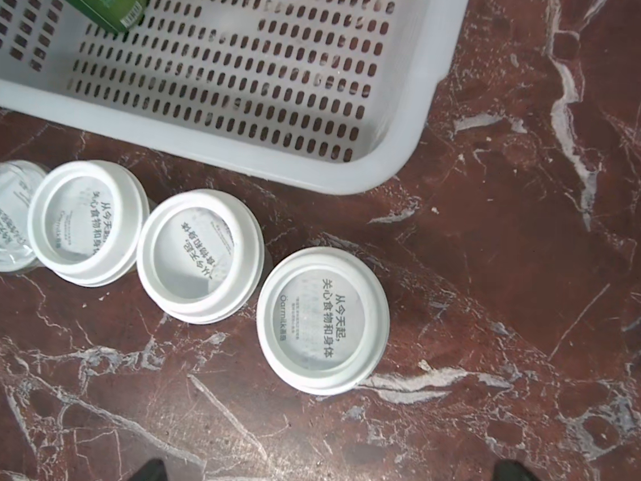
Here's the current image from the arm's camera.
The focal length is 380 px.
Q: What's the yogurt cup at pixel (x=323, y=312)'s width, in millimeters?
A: 69 millimeters
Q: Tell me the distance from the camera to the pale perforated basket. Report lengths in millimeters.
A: 295 millimeters
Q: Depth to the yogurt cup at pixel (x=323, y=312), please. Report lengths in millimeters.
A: 207 millimeters
